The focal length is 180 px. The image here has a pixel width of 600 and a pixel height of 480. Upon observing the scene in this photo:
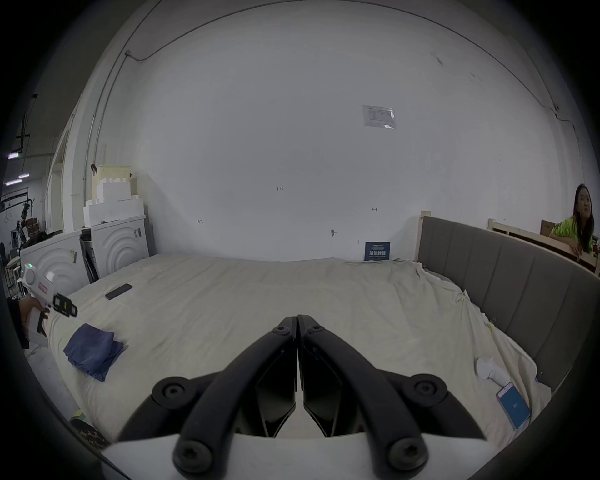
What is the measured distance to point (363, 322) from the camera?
511 millimetres

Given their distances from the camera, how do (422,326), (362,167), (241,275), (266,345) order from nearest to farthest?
(266,345) < (422,326) < (241,275) < (362,167)

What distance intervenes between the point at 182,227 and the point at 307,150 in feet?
3.752

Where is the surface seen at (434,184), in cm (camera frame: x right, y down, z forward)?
(95.5, -39.5, 98.8)

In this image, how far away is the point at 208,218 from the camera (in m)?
1.222

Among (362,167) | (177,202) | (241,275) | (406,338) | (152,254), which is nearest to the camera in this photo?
(406,338)

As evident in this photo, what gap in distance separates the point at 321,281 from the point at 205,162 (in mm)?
1166

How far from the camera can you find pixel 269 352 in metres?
0.066

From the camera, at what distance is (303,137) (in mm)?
1030

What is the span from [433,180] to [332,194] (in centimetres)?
75.9

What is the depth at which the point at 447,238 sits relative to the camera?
2.248 ft

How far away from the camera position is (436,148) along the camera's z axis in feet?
3.032

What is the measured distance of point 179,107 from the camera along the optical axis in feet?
3.381

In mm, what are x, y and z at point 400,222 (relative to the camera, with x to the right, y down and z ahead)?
(676, -119, 1082)

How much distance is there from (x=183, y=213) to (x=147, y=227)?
0.516 m

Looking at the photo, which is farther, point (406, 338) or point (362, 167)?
point (362, 167)

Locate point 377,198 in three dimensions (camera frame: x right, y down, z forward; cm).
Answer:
(50.3, -27.3, 106.8)

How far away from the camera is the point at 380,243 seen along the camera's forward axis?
44.33 inches

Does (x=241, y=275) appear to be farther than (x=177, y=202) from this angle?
No

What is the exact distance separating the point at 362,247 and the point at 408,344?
806mm

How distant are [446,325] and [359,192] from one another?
893mm

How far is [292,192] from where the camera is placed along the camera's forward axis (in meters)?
1.119

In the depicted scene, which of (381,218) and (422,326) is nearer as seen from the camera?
(422,326)
